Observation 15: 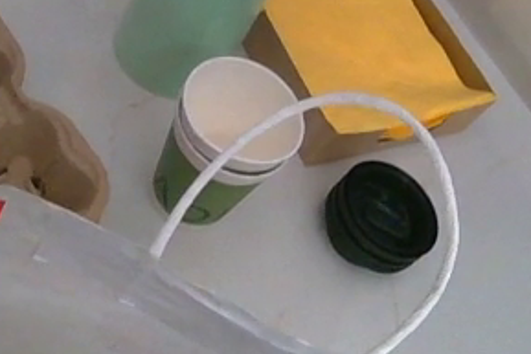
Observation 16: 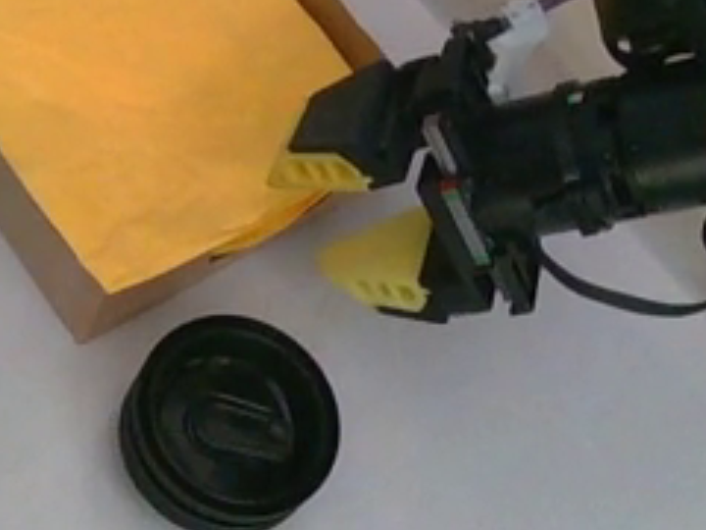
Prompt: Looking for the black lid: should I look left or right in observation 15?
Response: Right

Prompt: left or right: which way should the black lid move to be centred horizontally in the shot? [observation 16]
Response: Right

